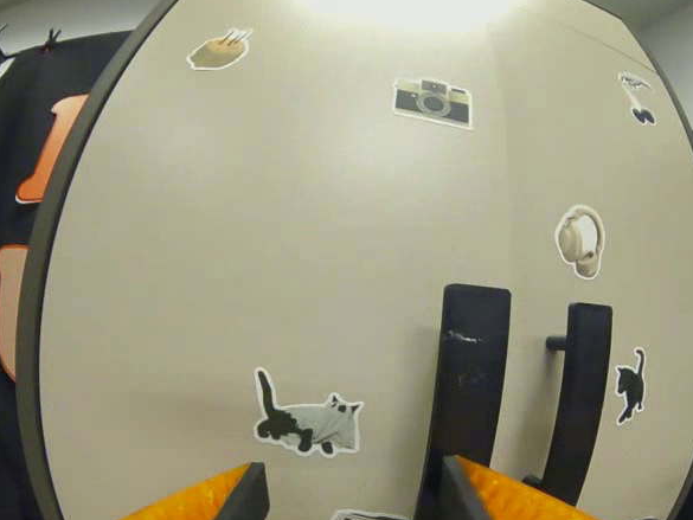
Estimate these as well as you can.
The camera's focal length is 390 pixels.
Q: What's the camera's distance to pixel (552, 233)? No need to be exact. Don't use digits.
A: two hundred fifteen millimetres
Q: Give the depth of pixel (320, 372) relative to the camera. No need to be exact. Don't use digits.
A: one hundred eighty millimetres
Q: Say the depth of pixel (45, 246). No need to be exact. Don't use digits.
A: one hundred sixty-seven millimetres
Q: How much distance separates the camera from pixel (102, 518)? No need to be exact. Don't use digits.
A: one hundred thirty-eight millimetres
